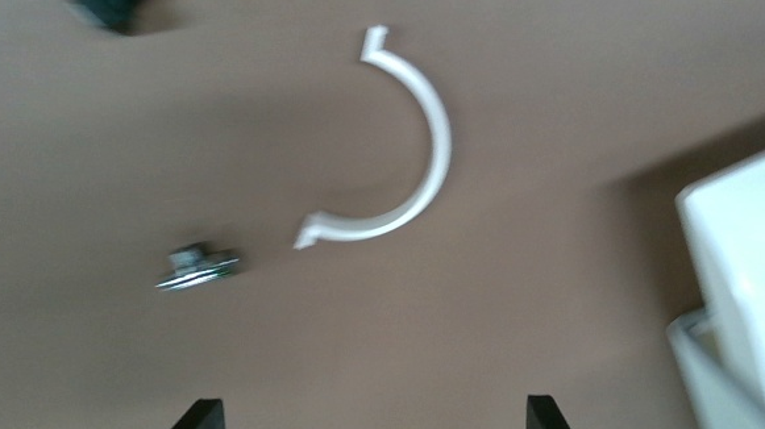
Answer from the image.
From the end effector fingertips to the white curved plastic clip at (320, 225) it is 29.4 cm.
